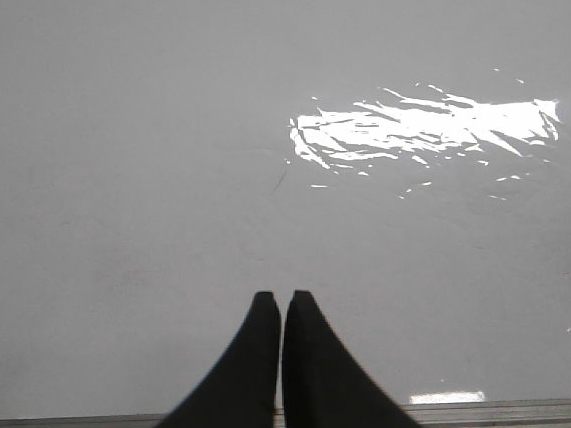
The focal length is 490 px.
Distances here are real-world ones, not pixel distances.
How much is the distance from the spot at (74, 290) to the spot at (525, 247)?
Roughly 25.3 cm in a straight line.
How far from the camera would you say the spot at (74, 290) is?
The depth is 27.2 cm.
distance camera the spot at (105, 326)
Estimated at 26.8 cm.
